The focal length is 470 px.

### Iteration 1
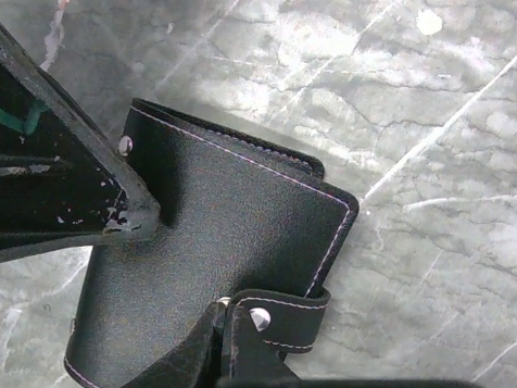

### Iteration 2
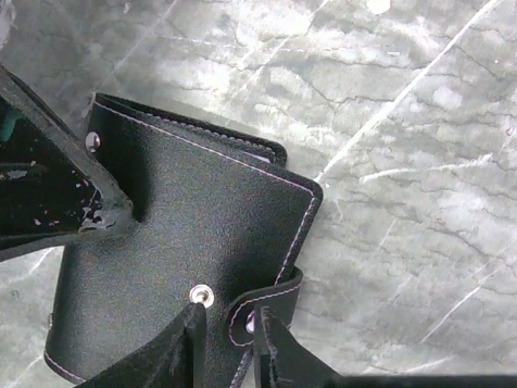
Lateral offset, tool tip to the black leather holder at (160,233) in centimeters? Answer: left 2.5

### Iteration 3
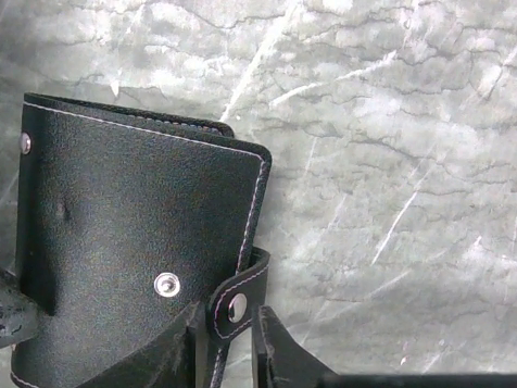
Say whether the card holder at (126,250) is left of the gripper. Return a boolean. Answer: True
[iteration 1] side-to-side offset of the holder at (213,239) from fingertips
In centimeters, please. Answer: left 0.6
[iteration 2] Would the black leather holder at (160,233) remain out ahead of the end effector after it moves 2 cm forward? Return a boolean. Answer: True
